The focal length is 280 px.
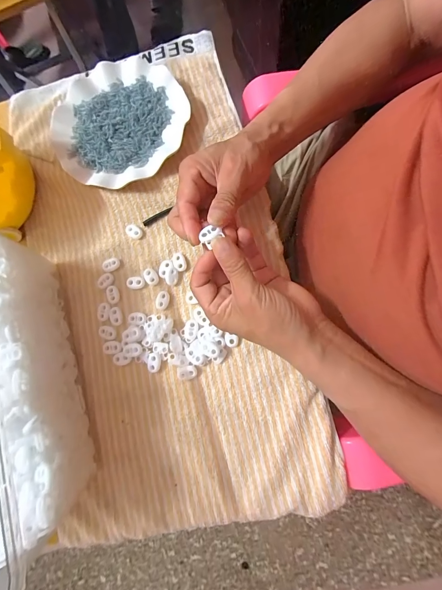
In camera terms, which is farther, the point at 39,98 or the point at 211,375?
the point at 39,98

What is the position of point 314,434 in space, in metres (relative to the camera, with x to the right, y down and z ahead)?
(0.095, 0.141, 0.310)

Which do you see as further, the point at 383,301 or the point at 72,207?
the point at 72,207

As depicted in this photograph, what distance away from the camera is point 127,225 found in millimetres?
361

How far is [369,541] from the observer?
747mm

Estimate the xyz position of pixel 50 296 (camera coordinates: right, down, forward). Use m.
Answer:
(-0.201, -0.001, 0.328)

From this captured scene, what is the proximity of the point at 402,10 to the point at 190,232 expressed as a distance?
31.0 cm

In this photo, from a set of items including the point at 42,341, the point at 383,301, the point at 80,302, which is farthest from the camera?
the point at 80,302

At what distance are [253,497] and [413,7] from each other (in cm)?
51.6

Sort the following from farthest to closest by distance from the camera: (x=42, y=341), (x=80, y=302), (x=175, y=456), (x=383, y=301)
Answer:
(x=80, y=302) → (x=175, y=456) → (x=42, y=341) → (x=383, y=301)

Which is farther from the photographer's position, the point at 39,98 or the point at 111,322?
the point at 39,98

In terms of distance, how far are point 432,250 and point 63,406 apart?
1.189 feet

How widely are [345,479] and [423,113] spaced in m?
0.344

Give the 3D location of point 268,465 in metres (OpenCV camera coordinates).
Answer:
(0.048, 0.173, 0.313)

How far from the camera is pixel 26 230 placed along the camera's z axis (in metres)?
0.380

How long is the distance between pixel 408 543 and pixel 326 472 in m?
0.671

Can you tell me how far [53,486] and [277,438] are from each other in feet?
0.692

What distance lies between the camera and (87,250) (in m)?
0.364

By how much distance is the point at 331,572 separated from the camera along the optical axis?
29.44 inches

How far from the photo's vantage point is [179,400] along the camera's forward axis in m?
0.334

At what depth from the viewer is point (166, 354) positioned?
0.334 metres

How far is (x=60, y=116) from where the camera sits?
364mm

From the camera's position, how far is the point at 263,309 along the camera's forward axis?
243 mm
